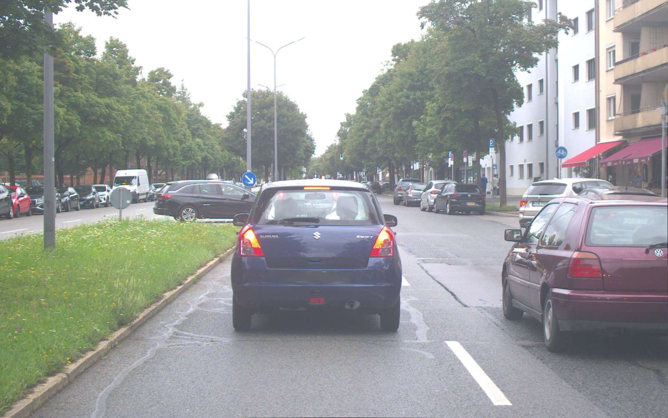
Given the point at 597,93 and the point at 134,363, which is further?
the point at 597,93

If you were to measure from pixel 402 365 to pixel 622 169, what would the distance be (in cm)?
5771

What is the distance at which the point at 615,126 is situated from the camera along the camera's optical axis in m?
66.7

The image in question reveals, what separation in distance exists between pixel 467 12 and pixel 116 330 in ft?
146

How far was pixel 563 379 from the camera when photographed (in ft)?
30.7

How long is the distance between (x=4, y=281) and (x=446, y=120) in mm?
60933

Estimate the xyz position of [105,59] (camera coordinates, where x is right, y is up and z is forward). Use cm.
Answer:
(-1496, 952, 7875)

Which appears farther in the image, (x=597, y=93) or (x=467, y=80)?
(x=597, y=93)

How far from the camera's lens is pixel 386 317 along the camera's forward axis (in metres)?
11.5

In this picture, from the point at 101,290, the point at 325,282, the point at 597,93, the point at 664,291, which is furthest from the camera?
the point at 597,93

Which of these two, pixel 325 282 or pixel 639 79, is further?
pixel 639 79

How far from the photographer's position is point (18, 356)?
28.0 ft

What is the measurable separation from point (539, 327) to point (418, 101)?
6765cm

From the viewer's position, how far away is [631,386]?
920 cm

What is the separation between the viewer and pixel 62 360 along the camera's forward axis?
871cm

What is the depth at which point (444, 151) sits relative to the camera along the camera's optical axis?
74744 mm

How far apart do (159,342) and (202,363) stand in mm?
1163

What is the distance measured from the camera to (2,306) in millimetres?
12310

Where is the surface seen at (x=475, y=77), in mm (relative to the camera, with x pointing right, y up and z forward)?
(6760, 5956, 56150)

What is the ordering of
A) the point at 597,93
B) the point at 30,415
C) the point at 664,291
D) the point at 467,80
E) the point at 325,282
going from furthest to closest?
the point at 597,93 → the point at 467,80 → the point at 325,282 → the point at 664,291 → the point at 30,415

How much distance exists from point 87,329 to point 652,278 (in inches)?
185

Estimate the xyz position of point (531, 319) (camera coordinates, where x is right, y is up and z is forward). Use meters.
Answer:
(2.06, -1.17, 12.27)

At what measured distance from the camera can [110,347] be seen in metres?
10.1
